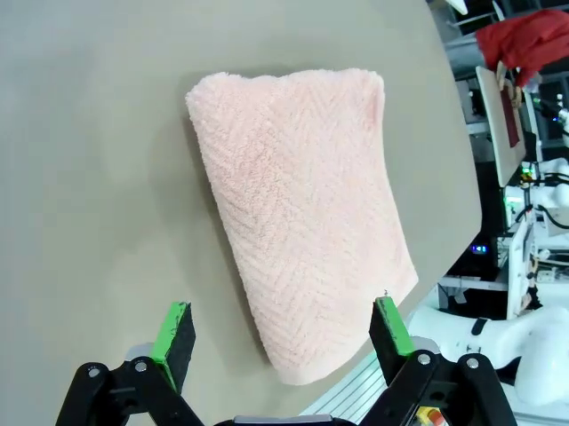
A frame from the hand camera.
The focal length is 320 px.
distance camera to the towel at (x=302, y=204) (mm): 246
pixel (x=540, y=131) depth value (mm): 3001
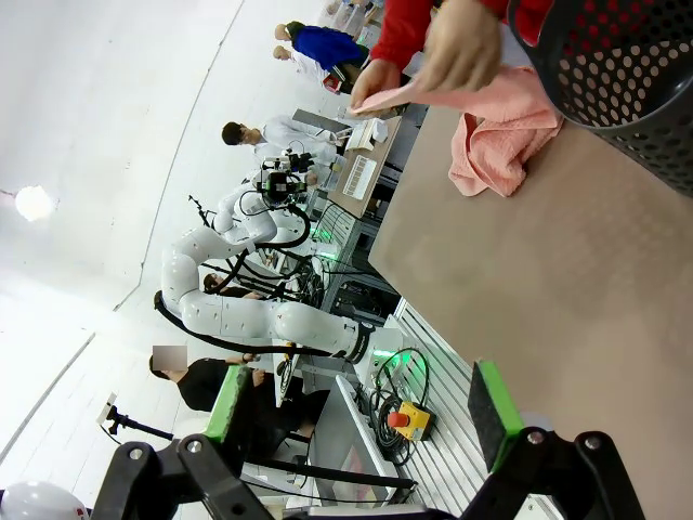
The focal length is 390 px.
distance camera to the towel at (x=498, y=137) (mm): 649
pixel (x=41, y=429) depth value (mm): 1991
